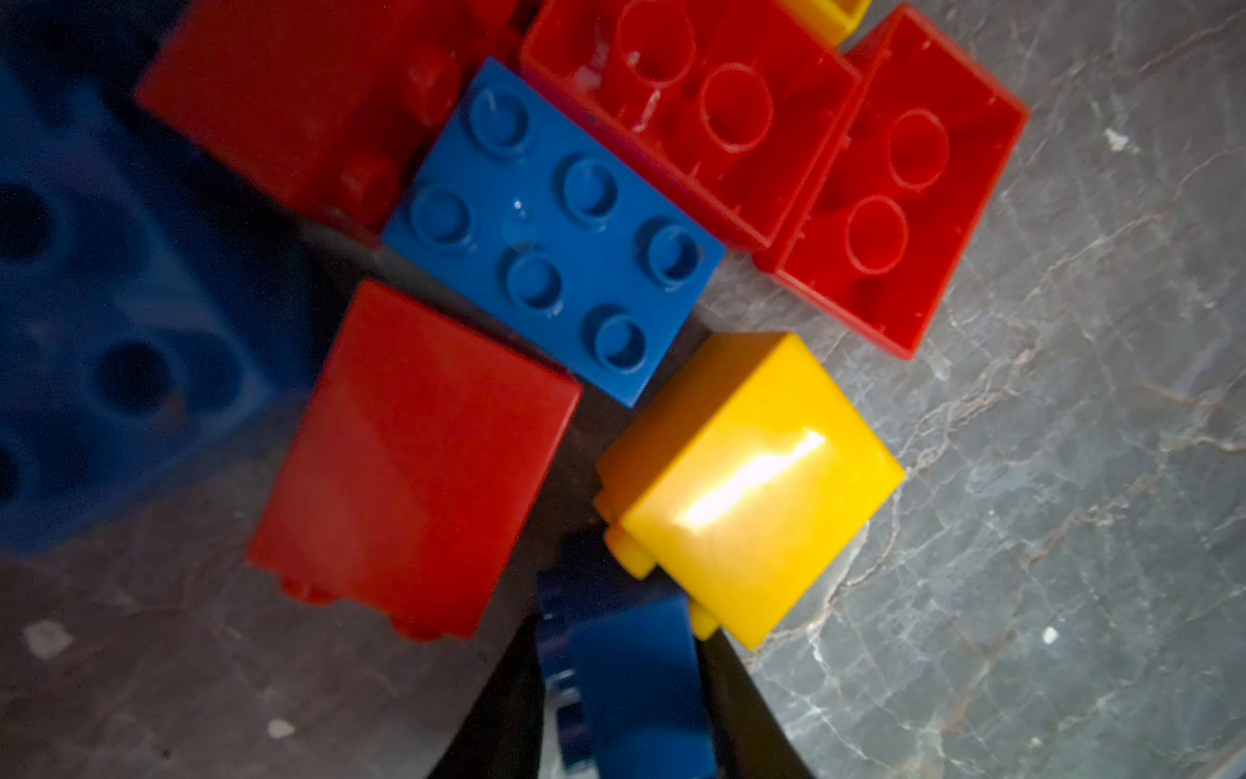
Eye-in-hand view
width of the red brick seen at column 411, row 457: 0.031 m
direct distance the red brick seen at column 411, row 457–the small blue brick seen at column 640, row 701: 0.050 m
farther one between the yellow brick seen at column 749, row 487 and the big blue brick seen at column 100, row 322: the yellow brick
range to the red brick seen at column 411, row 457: 0.059 m
